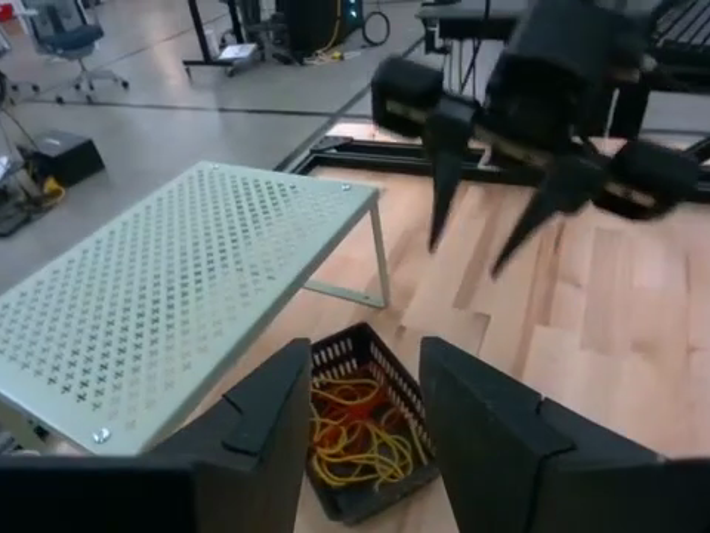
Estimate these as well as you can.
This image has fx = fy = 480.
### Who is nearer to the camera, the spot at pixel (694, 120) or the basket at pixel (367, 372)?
the basket at pixel (367, 372)

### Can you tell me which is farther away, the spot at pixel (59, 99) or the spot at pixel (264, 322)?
the spot at pixel (59, 99)

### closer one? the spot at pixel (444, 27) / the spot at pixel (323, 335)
the spot at pixel (323, 335)

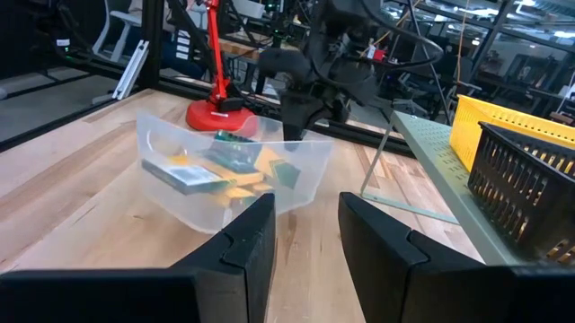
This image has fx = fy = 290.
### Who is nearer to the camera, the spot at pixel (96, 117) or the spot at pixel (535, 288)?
the spot at pixel (535, 288)

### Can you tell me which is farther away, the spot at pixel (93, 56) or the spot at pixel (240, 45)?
the spot at pixel (240, 45)

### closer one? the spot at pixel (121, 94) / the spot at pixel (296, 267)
the spot at pixel (296, 267)

